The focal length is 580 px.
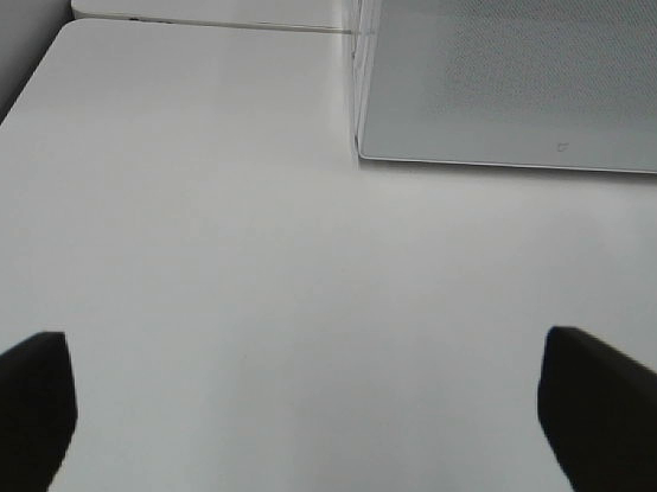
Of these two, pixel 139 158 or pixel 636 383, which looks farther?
pixel 139 158

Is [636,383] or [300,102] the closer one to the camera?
[636,383]

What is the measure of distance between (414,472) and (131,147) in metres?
0.366

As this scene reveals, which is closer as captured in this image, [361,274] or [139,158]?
[361,274]

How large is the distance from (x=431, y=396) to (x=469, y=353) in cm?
4.3

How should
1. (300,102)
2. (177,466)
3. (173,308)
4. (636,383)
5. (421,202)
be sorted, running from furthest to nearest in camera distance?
(300,102) → (421,202) → (173,308) → (177,466) → (636,383)

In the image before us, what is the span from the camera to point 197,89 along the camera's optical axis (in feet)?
1.937

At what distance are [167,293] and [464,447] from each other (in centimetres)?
22.6

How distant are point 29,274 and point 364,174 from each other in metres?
0.280

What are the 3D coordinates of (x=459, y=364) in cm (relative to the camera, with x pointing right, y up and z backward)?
(8.7, -7.9, -39.9)

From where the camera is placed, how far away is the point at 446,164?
0.523 metres

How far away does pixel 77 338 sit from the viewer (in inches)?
15.70

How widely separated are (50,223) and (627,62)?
0.458m

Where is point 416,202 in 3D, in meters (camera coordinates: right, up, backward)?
(0.074, 0.037, -0.492)

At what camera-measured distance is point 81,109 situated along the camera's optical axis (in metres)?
0.563

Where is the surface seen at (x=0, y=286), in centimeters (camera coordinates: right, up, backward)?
(-23.8, -2.9, -42.3)

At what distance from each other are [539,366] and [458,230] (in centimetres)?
12.5

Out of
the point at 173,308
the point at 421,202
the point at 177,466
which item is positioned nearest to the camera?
the point at 177,466

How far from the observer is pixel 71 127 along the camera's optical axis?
0.544m

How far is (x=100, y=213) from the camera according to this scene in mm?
475

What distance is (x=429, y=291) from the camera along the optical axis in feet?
1.432

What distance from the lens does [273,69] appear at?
0.618 meters

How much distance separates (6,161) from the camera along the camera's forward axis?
0.510 m
